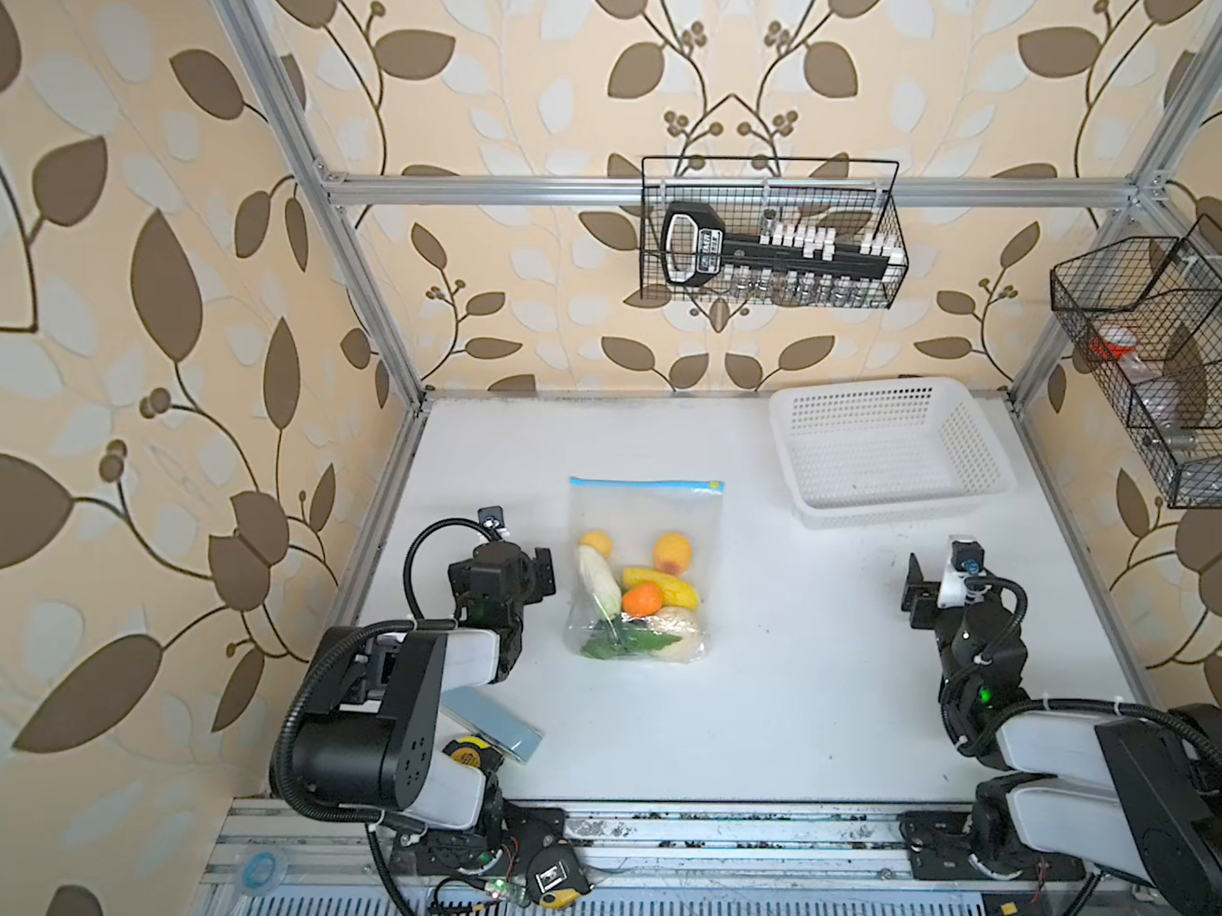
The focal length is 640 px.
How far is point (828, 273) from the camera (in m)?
0.870
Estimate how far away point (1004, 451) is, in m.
1.004
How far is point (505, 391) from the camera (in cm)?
125.4
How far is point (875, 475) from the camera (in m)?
1.106
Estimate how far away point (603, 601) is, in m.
0.862
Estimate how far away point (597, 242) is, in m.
1.019
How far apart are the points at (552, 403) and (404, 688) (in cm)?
80.1
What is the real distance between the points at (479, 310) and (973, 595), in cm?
89.3
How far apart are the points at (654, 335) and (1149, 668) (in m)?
0.936
